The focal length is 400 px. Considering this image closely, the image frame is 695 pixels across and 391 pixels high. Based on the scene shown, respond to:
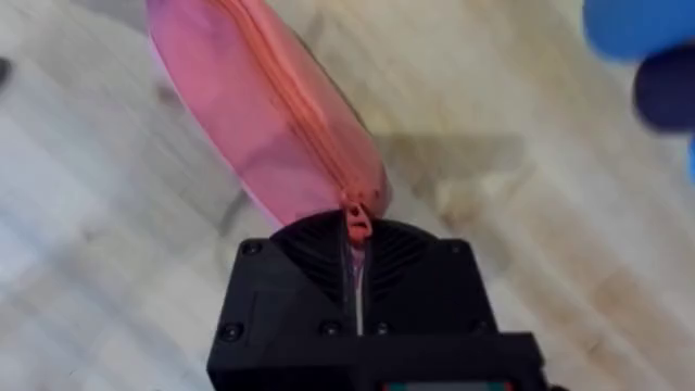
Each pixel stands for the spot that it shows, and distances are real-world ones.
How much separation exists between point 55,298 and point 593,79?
0.479 metres

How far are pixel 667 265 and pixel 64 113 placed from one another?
20.66 inches

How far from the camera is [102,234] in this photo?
0.323 m

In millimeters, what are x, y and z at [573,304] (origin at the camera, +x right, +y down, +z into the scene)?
(198, 102, 355)

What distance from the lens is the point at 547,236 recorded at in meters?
0.345

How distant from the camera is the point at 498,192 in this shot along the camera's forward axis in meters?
0.337

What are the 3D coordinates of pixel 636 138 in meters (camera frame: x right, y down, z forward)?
(0.242, -0.044, 0.337)

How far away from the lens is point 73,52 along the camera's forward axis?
1.001 feet

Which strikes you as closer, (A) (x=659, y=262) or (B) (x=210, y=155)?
(B) (x=210, y=155)

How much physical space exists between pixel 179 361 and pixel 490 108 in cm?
33.8

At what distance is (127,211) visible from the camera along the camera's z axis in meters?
0.322

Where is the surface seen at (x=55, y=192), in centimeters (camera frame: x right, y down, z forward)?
(-23.7, 0.2, 31.7)

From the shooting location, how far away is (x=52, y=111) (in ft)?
1.016

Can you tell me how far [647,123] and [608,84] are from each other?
0.153 ft

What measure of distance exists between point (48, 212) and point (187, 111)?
13.9 cm

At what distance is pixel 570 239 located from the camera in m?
0.346

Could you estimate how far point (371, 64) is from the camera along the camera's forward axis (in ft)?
1.041

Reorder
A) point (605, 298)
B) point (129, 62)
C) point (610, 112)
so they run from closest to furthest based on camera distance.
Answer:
point (129, 62) → point (610, 112) → point (605, 298)

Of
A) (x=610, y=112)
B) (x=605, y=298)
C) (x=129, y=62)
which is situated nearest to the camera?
(x=129, y=62)

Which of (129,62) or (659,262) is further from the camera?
(659,262)

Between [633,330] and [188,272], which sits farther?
[633,330]

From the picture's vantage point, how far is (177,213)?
0.325m

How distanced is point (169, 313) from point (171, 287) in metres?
0.023
